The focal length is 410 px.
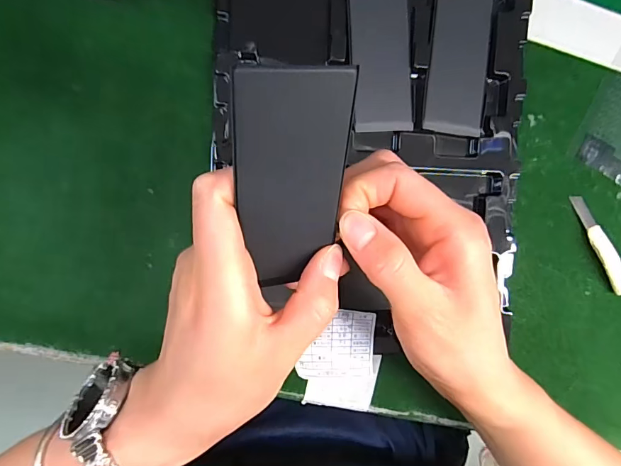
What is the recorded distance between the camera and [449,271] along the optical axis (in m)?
0.181

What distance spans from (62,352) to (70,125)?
150mm

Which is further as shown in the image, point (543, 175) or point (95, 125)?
point (543, 175)

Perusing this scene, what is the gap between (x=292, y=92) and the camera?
148 millimetres

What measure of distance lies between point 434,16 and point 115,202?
0.253m

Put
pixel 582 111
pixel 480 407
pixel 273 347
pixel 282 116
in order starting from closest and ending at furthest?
pixel 282 116 < pixel 273 347 < pixel 480 407 < pixel 582 111

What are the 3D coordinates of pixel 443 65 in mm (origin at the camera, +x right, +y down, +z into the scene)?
(93, -117, 280)

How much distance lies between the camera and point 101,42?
0.262 m

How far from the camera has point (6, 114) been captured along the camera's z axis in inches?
10.35

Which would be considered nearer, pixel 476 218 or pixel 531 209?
pixel 476 218

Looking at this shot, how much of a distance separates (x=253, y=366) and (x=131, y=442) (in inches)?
3.20

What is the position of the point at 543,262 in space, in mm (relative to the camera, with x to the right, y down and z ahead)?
(183, 23, 315)

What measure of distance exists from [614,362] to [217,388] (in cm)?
32.9

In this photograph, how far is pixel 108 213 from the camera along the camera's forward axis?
27.4 cm

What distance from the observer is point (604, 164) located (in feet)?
1.019

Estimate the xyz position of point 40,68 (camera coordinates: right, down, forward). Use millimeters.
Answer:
(-172, -105, 263)

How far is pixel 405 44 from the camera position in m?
0.278

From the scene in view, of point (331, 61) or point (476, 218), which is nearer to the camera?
point (476, 218)

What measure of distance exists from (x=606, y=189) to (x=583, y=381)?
0.507 feet

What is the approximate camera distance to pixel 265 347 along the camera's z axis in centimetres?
17.4

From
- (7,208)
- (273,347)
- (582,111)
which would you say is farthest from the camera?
(582,111)

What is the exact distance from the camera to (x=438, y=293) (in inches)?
7.07

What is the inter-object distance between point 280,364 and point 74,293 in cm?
17.0
